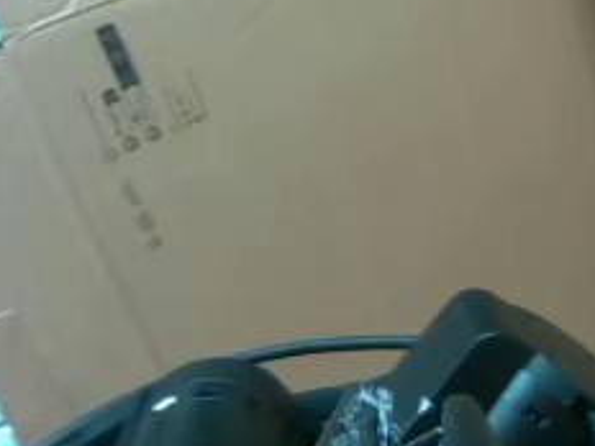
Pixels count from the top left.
From this vantage point, how far off is the cardboard box @ (337, 57), in centimetres?
=> approx. 91.1 centimetres
For this image, determine the depth of the surface at (521, 206). Report lengths in centimetres.
=> approx. 100.8 centimetres
The surface at (357, 301) — depth, in centimetres?
=> approx. 96.3 centimetres
Can you tell if the surface at (570, 21) is more than 200 centimetres away from the camera?
=> no
